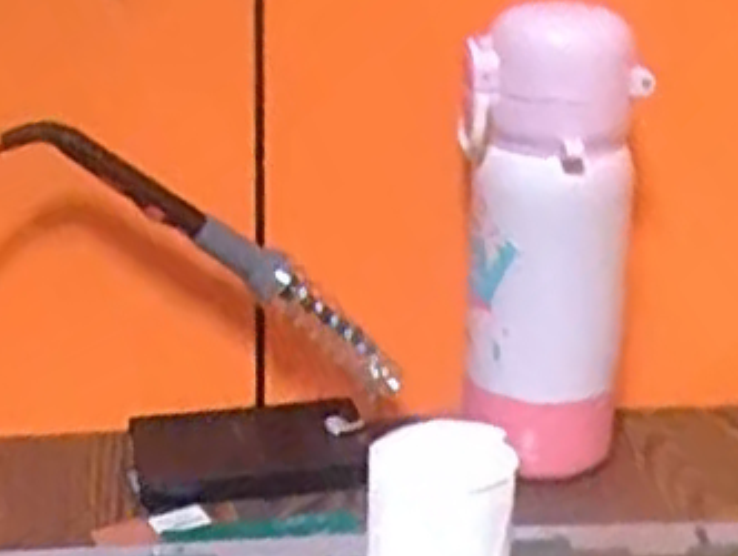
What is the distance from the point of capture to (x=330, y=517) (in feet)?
1.924

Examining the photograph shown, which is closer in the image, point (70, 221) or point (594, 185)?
point (594, 185)

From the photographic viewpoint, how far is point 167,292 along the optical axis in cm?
71.5

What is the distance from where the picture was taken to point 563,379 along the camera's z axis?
606mm

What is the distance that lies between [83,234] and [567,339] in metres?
0.227

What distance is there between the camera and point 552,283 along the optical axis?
57.5cm

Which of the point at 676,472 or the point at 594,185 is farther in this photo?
the point at 676,472

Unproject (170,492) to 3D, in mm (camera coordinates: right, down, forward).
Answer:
(-90, 97, 614)

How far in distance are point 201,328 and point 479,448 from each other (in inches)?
13.14

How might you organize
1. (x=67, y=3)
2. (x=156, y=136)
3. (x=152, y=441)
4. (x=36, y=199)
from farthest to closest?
(x=156, y=136), (x=152, y=441), (x=36, y=199), (x=67, y=3)

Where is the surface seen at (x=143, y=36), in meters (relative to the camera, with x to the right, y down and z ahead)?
(-0.102, -0.110, 0.606)

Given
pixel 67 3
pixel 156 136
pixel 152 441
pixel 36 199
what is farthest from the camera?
pixel 156 136

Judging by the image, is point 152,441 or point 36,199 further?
point 152,441

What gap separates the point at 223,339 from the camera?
770 mm

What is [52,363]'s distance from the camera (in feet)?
2.213

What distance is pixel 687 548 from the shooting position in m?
0.565

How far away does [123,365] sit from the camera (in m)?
0.722

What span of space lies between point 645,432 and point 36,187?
302mm

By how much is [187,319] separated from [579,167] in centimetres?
27.3

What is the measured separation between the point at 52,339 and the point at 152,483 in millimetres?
95

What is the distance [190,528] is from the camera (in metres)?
0.578

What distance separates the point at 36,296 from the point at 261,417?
12.0 cm

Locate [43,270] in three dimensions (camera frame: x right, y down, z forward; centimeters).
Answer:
(-15.1, -0.3, 62.2)
